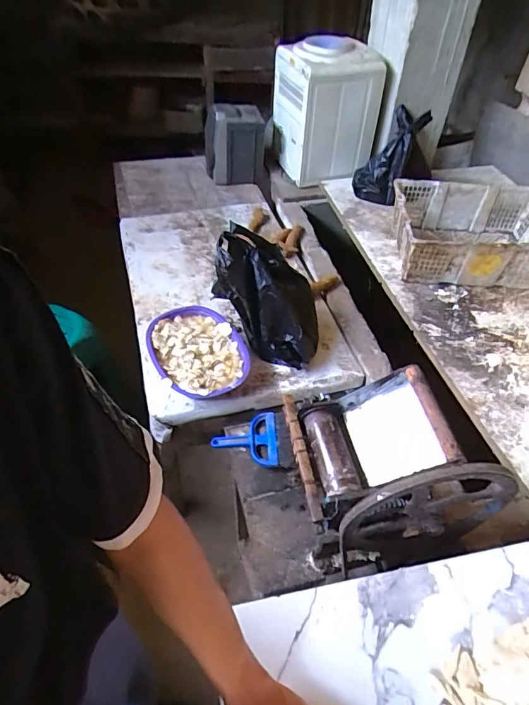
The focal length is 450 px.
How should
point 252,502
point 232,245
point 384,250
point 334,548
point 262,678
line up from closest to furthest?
1. point 262,678
2. point 334,548
3. point 252,502
4. point 232,245
5. point 384,250

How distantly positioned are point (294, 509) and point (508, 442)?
0.509 meters

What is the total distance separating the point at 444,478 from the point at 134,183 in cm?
167.7

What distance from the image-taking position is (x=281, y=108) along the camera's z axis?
64.04 inches

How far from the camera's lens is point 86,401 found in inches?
12.08

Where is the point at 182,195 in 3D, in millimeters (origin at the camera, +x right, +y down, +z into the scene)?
(-324, -625, 1793)

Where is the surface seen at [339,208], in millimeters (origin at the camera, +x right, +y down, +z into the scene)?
(284, -542, 1700)

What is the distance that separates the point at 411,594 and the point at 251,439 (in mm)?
473

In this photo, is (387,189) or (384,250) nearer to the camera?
(384,250)

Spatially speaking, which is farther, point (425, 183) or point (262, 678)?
point (425, 183)

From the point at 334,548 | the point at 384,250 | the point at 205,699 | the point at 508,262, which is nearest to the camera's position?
the point at 334,548

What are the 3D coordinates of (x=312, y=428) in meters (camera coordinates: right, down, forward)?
(0.081, 0.128, 0.758)

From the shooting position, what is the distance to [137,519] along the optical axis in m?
0.359

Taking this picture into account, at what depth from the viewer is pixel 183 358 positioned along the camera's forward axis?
3.534ft

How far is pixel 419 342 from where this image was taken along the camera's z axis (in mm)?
1237

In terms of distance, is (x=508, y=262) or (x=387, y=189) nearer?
(x=508, y=262)

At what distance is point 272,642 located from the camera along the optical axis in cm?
54.4

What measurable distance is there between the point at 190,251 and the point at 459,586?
1.204m

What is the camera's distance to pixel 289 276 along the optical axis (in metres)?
1.143

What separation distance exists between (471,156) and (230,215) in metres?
1.300

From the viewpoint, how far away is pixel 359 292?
1.479 metres

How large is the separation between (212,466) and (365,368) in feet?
2.226

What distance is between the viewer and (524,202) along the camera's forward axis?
152.5 centimetres
